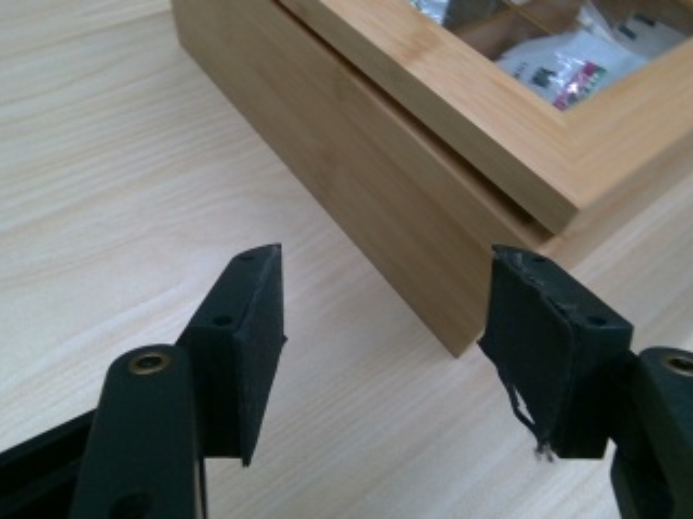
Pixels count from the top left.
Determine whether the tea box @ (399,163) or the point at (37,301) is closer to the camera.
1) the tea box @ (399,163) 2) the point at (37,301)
1) the tea box @ (399,163)

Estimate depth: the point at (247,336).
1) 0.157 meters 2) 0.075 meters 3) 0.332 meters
2) 0.075 meters

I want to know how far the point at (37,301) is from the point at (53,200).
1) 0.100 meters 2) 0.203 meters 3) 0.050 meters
3) 0.050 meters

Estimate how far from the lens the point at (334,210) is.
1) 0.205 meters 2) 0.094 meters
1) 0.205 meters

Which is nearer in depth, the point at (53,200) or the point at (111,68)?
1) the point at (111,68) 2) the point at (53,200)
2) the point at (53,200)

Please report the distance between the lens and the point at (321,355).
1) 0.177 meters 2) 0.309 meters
1) 0.177 meters

